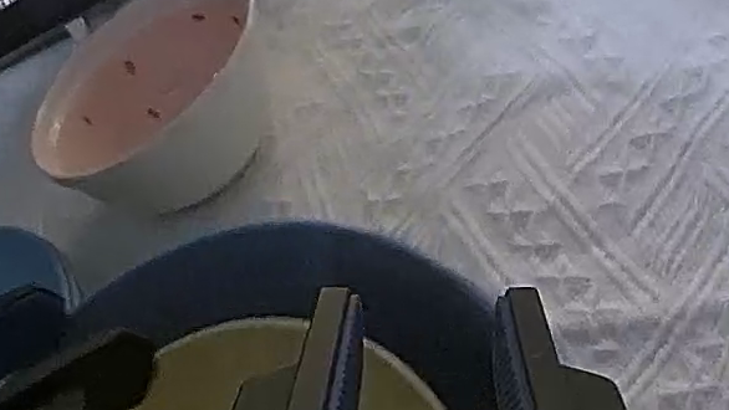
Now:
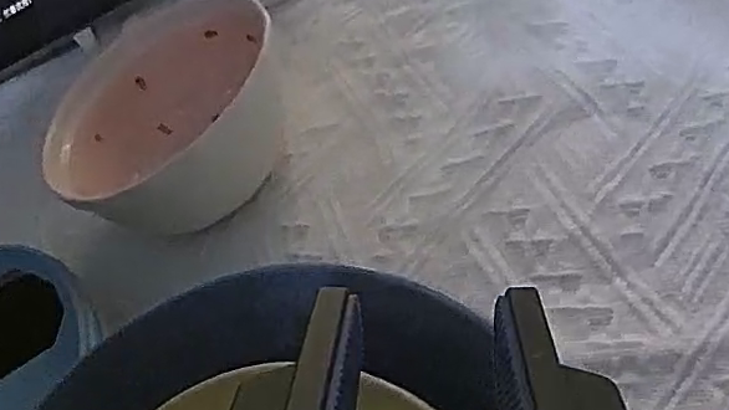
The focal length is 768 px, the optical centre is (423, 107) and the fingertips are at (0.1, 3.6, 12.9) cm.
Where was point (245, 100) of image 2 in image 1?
[230, 80]
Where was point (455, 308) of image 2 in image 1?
[422, 258]
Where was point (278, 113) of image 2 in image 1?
[263, 94]
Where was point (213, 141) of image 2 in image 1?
[197, 120]
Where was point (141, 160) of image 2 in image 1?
[127, 140]
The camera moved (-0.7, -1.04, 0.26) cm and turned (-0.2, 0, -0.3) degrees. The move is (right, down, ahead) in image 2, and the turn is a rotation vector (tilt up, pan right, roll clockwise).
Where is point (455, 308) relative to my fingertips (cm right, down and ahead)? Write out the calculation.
Match in image 1: (422, 258)
Lens distortion: small
Without the rotation = (422, 258) rotated by (0.2, 0, 0.3) degrees = (421, 255)
Disparity in y = 255 - 308 = -53 px
Pixels from centre = 255 - 107 = 148 px
Depth = (focal length × move down - pixels from centre × move ahead) / disparity = (768 × (-1.04) - 148 × 0.26) / (-53) = (-798.72 - 38.48) / (-53) = -837.2 / (-53) = 15.8 cm
Right of the camera ≈ 0.7 cm
Down from the camera ≈ 4.3 cm
Offset = (right, down, depth) - fingertips = (0.7, 4.3, 15.8) - (0.1, 3.6, 12.9) = (0.6, 0.7, 2.9) cm
Would closing now pinch that exact spot? no
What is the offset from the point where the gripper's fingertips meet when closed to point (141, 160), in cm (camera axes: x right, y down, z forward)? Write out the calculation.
Match in image 1: (127, 140)
Lens distortion: too large to triangulate
Depth by eye ≈ 35.4 cm
Right of the camera ≈ -13.7 cm
Down from the camera ≈ 2.6 cm
Offset = (right, down, depth) - fingertips = (-13.7, 2.6, 35.4) - (0.1, 3.6, 12.9) = (-13.8, -1.0, 22.5) cm
Would closing now pinch that exact spot? no
